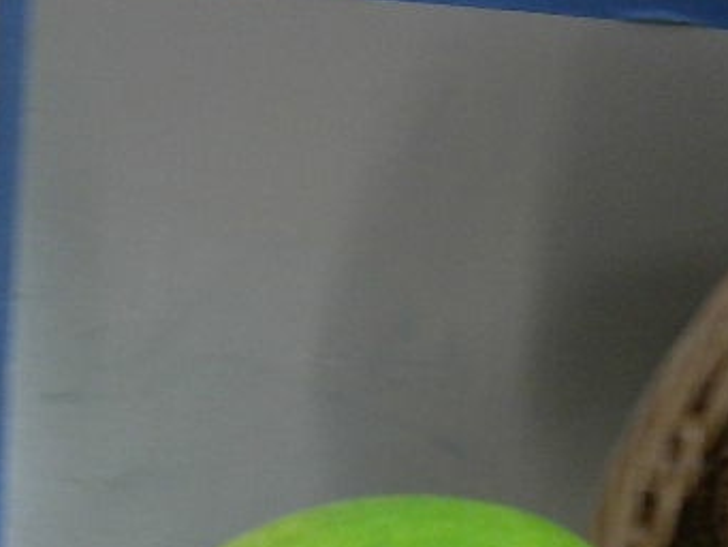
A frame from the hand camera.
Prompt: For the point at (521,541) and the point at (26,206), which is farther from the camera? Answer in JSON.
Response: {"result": "point at (26,206)"}

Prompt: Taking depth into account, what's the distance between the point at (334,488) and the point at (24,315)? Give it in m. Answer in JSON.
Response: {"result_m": 0.099}

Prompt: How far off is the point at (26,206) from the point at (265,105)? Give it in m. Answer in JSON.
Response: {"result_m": 0.070}

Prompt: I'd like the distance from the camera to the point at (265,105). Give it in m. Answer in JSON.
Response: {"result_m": 0.267}

